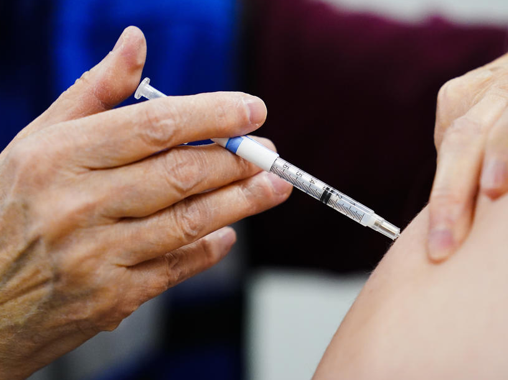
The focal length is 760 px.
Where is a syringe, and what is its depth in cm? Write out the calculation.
Location: (292, 174)
Opposite edges: (139, 87), (398, 234)
Span in the image = √((398 − 139)² + (234 − 87)²) = 298 px
Physical span ≈ 11.8 cm
Depth = focal length × physical span ÷ span in the image = 760 × 11.8 ÷ 298 = 30.1 cm
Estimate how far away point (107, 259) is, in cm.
27.8
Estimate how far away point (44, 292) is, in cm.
28.2
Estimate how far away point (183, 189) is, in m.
0.278
